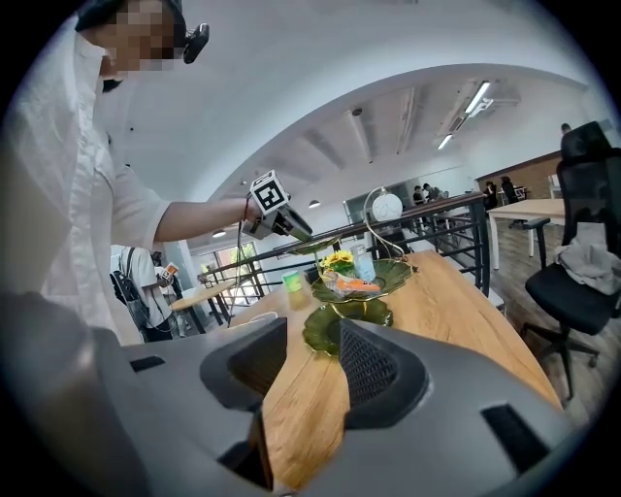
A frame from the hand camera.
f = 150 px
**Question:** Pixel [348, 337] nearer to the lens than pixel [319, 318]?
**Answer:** yes

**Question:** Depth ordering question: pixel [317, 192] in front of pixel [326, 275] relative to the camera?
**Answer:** no

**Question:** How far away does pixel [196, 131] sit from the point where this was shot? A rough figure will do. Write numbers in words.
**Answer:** one hundred ninety-seven centimetres

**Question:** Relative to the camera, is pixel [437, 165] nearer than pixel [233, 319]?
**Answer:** no

